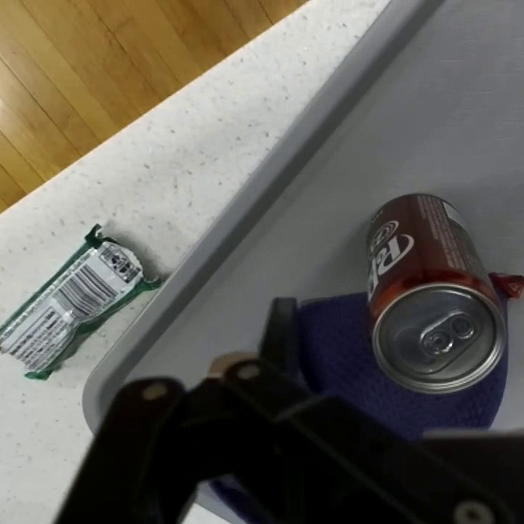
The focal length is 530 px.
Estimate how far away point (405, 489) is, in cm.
7.4
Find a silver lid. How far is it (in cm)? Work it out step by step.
Pixel: (438, 340)
Edge pixels: (373, 338), (503, 338)
Size in the image = 503 - 373 = 130 px
Physical size ≈ 5.3 cm
Distance from the camera = focal length * physical size / size in the image = 530 * 5.3 / 130 = 21.6 cm
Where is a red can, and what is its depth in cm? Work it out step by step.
Pixel: (434, 304)
Edge pixels: (369, 299), (493, 287)
Size in the image = sqrt((493 - 369)^2 + (299 - 287)^2) = 125 px
Physical size ≈ 5.1 cm
Distance from the camera = focal length * physical size / size in the image = 530 * 5.1 / 125 = 21.6 cm
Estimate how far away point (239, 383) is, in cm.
10.9
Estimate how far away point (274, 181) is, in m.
0.285
